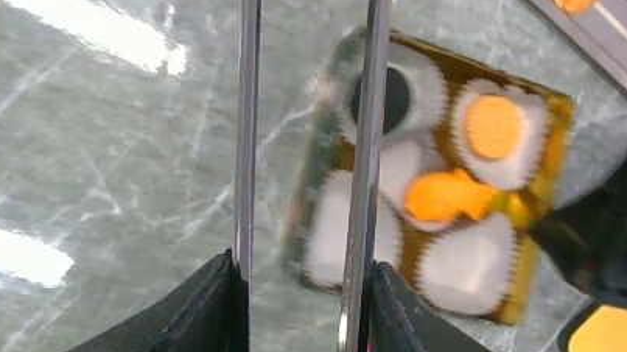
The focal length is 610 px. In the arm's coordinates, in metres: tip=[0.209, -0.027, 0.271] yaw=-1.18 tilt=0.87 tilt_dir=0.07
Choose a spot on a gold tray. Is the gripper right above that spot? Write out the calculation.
Gold tray: pixel (332, 151)
Going straight down, the gripper lands at: (181, 197)
Gap right in the picture ≈ 0.104 m
Gap up in the picture ≈ 0.031 m
Picture right, in the arm's axes = (cos(yaw), sin(yaw)) = (cos(-1.18), sin(-1.18)) = (0.381, -0.925)
Picture up, in the arm's axes = (-sin(yaw), cos(yaw)) = (0.925, 0.381)
Move = gap right * picture right + gap up * picture up = 0.104 * (0.381, -0.925) + 0.031 * (0.925, 0.381) = (0.068, -0.084) m
Target = tip + move = (0.209, -0.027) + (0.068, -0.084) = (0.277, -0.111) m
Distance to move = sqrt(0.068^2 + (-0.084)^2) = 0.108 m
Lined up (within 0.02 m)? 0.108 >= 0.02, so no
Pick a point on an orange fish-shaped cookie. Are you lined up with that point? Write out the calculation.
Orange fish-shaped cookie: pixel (439, 195)
Going straight down, the gripper lands at: (181, 197)
Gap right in the picture ≈ 0.184 m
Gap up in the picture ≈ 0.000 m
Picture right, in the arm's axes = (cos(yaw), sin(yaw)) = (cos(-1.18), sin(-1.18)) = (0.381, -0.925)
Picture up, in the arm's axes = (-sin(yaw), cos(yaw)) = (0.925, 0.381)
Move = gap right * picture right + gap up * picture up = 0.184 * (0.381, -0.925) + 0.000 * (0.925, 0.381) = (0.070, -0.170) m
Target = tip + move = (0.209, -0.027) + (0.070, -0.170) = (0.279, -0.197) m
Distance to move = sqrt(0.070^2 + (-0.170)^2) = 0.184 m
Lined up (within 0.02 m)? 0.184 >= 0.02, so no
